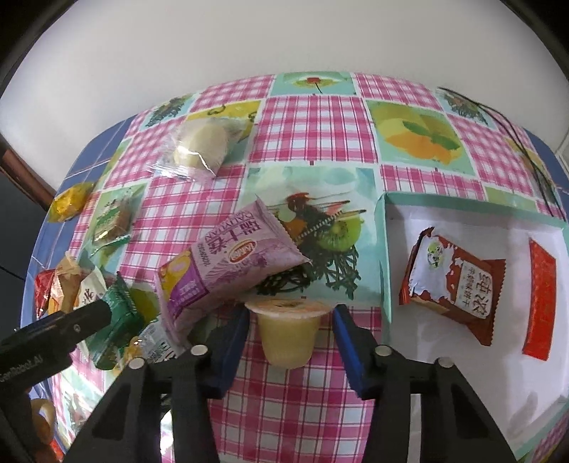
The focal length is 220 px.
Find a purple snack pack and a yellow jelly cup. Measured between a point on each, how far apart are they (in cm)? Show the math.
Purple snack pack: pixel (249, 246), depth ≈ 12.5 cm
Yellow jelly cup: pixel (289, 323), depth ≈ 10.1 cm
Difference across the image ≈ 4.4 cm
Depth difference = 12.5 − 10.1 = 2.4 cm
Straight-line distance = √(difference across the image² + depth difference²) = √(4.4² + 2.4²) = 5.0 cm
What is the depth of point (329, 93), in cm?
22.8
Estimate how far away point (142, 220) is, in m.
0.20
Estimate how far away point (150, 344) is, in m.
0.12
